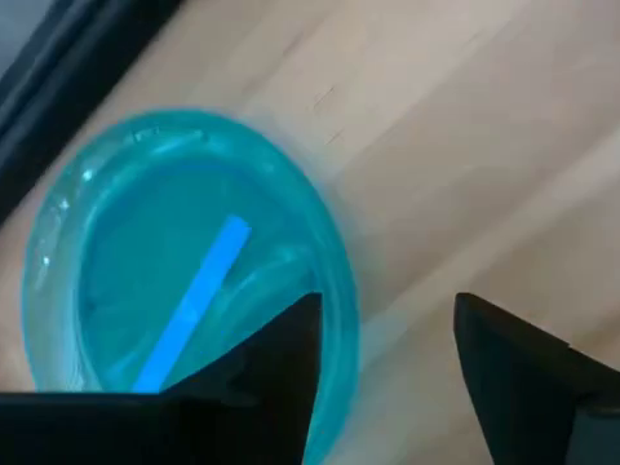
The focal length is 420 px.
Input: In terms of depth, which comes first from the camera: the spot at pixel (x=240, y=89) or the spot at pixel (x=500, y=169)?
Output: The spot at pixel (x=500, y=169).
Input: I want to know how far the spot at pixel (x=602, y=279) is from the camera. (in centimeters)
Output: Approx. 11.6 cm.
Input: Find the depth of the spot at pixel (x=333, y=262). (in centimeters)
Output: Approx. 14.9 cm.
